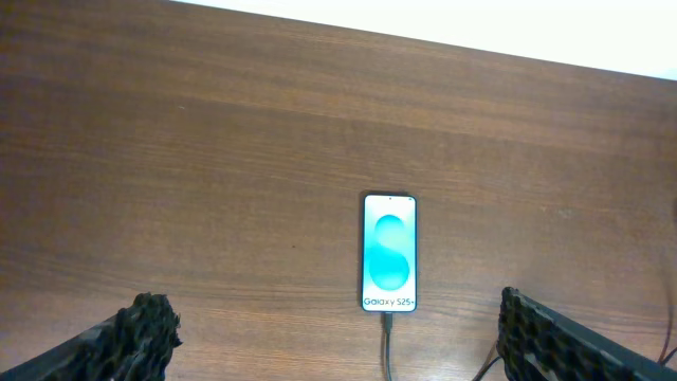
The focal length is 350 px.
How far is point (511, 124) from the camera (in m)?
0.539
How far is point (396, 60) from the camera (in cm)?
53.4
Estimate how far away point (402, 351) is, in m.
0.460
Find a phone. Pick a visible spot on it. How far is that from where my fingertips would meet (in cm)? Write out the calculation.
Where the fingertips would meet: at (335, 313), depth ≈ 9.5 cm
Phone: at (388, 218), depth ≈ 48.0 cm
Forward = object depth - fingertip depth = 48.0 - 9.5 = 38.5 cm
Right of the fingertips ≈ 7.0 cm
Down from the fingertips ≈ 0.4 cm
Distance = √(forward² + right² + down²) = √(38.5² + 7.0² + 0.4²) = 39.1 cm
